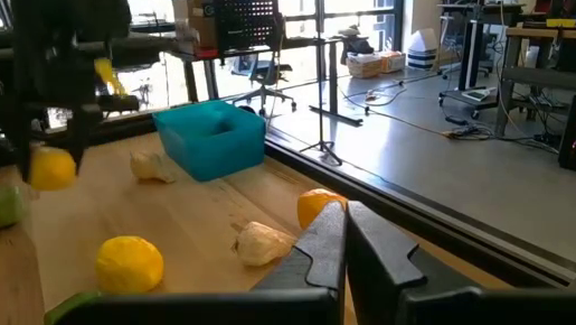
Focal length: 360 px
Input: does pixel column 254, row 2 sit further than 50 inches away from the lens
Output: Yes.
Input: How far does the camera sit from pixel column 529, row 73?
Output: 259.7 centimetres.
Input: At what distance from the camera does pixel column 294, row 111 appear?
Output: 385.8 centimetres.
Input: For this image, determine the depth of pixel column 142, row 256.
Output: 32.0 centimetres.
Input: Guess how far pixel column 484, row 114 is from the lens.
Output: 341.9 centimetres.
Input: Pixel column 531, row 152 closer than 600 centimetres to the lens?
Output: Yes.
